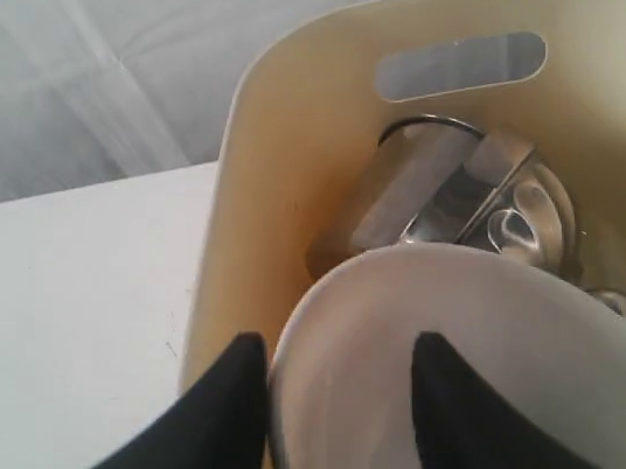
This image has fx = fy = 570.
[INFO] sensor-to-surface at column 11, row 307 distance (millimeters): 390
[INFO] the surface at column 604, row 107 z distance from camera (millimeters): 262
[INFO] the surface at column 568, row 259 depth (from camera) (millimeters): 221
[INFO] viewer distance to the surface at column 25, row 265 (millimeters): 406
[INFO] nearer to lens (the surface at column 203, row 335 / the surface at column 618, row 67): surface at column 203, row 335
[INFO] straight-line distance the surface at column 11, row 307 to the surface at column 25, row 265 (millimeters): 31
